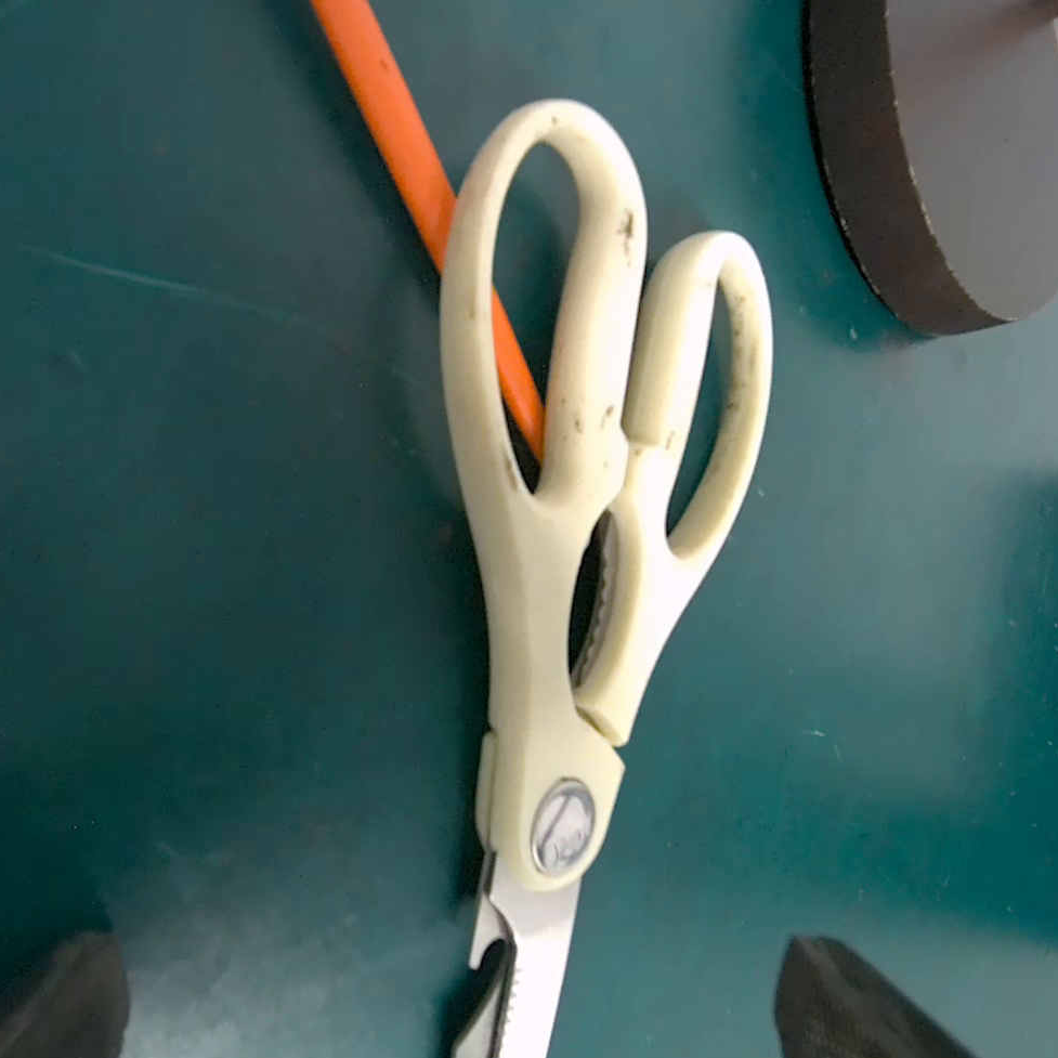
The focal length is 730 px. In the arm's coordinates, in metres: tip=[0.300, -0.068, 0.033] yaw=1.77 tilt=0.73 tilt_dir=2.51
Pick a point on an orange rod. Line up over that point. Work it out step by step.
Orange rod: pixel (338, 0)
Going straight down, the gripper lands at: (372, 910)
Offset right in the image ~ -0.009 m
Offset up in the image ~ 0.125 m
Image right, in the arm's axes = (cos(yaw), sin(yaw)) = (cos(1.77), sin(1.77)) = (-0.198, 0.980)
Image up, in the arm's axes = (-sin(yaw), cos(yaw)) = (-0.980, -0.198)
Move = offset right * image right + offset up * image up = -0.009 * (-0.198, 0.980) + 0.125 * (-0.980, -0.198) = (-0.121, -0.034) m
Goal = tip + move = (0.300, -0.068) + (-0.121, -0.034) = (0.179, -0.102) m
Length of the move = sqrt((-0.121)**2 + (-0.034)**2) = 0.126 m
Already lined up (within 0.02 m)? 0.126 >= 0.02, so no
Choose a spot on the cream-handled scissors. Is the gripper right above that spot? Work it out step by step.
Cream-handled scissors: pixel (619, 406)
Going straight down, the gripper lands at: (372, 910)
Offset right in the image ~ 0.039 m
Offset up in the image ~ 0.076 m
Image right, in the arm's axes = (cos(yaw), sin(yaw)) = (cos(1.77), sin(1.77)) = (-0.198, 0.980)
Image up, in the arm's axes = (-sin(yaw), cos(yaw)) = (-0.980, -0.198)
Move = offset right * image right + offset up * image up = 0.039 * (-0.198, 0.980) + 0.076 * (-0.980, -0.198) = (-0.082, 0.023) m
Goal = tip + move = (0.300, -0.068) + (-0.082, 0.023) = (0.218, -0.045) m
Length of the move = sqrt((-0.082)**2 + 0.023**2) = 0.085 m
Lined up (within 0.02 m)? 0.085 >= 0.02, so no
